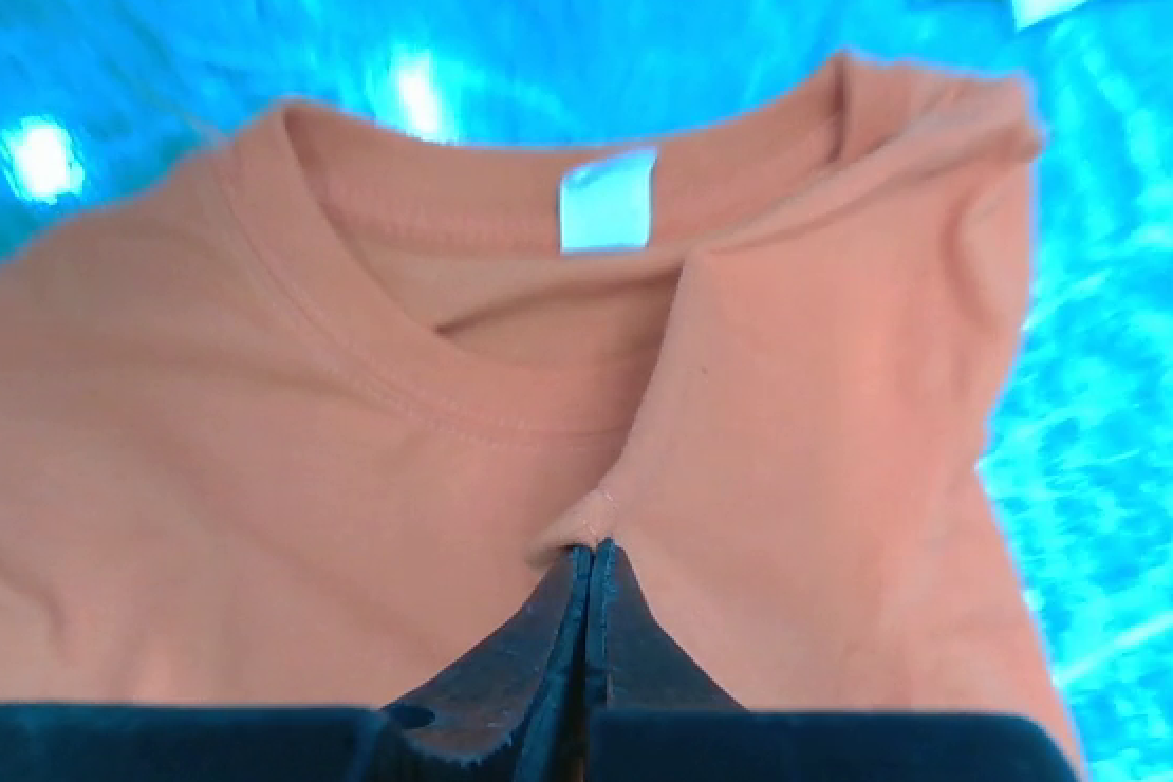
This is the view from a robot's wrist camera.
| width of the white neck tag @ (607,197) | 0.03 m |
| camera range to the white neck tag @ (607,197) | 0.24 m |
